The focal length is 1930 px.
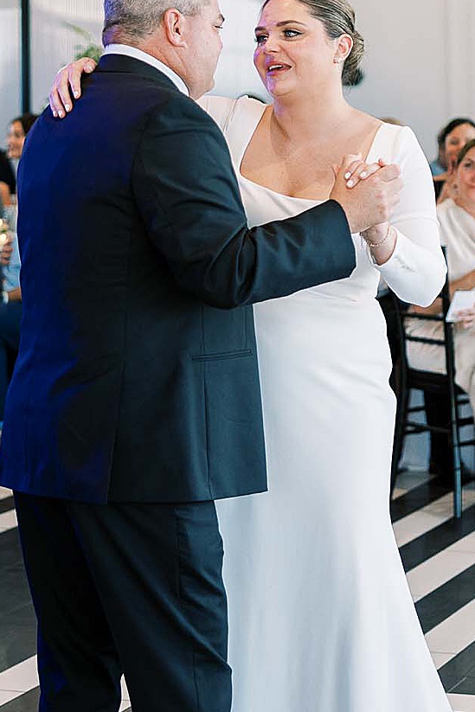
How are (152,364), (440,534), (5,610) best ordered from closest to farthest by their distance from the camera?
1. (152,364)
2. (5,610)
3. (440,534)

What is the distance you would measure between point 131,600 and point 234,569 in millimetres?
428

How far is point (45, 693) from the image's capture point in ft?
11.0

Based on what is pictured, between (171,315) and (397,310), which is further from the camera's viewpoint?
(397,310)

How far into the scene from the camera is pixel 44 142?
10.6 ft

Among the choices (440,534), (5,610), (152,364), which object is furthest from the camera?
(440,534)

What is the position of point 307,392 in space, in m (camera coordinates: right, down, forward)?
(0.13, 0.06, 3.47)

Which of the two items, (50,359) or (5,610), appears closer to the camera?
(50,359)

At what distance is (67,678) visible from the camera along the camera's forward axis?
333 cm

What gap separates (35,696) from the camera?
478cm

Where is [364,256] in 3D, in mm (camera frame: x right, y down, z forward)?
(227, -178, 3442)

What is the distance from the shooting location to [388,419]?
3.57 m

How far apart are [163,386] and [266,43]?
2.42 ft

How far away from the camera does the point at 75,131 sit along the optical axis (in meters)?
3.17

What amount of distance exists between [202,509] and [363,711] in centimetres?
56

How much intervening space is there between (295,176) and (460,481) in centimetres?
395

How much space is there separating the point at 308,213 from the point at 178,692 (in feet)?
2.66

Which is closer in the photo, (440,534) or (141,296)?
(141,296)

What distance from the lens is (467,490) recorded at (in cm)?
752

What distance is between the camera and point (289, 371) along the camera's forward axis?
3472 millimetres

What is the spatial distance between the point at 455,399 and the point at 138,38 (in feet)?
13.7

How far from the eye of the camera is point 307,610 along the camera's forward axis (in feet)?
11.6

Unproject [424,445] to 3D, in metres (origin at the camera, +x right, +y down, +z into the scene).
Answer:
(0.77, 0.36, 7.96)
